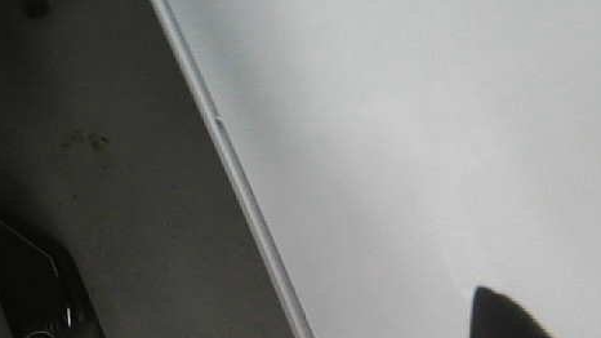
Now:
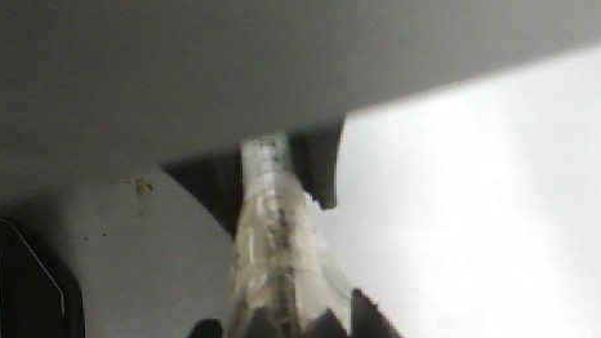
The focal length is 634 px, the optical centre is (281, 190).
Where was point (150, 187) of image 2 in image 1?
[104, 140]
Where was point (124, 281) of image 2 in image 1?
[108, 234]
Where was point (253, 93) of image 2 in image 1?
out of view
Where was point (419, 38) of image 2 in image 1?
out of view
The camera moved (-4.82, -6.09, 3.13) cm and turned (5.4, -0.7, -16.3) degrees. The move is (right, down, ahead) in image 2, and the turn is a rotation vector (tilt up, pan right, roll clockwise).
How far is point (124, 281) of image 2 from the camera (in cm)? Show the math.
In image 1: (108, 234)
Lens distortion: small
Corrected for the turn = (108, 234) rotated by (-5.4, 0.7, 16.3) degrees = (101, 244)
Parallax in y = 244 − 281 = -37 px
Pixels from centre = 244 − 190 = 54 px
Depth = (focal length × move down − pixels from centre × move ahead) ÷ parallax = (634 × (-6.09) − 54 × 3.13) ÷ (-37) = (-3861.06 − 169.02) ÷ (-37) = -4030.08 ÷ (-37) = 108.9 cm
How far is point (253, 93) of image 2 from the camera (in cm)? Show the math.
In image 1: out of view, so can't triangulate
Estimated depth ≈ 11.7 cm
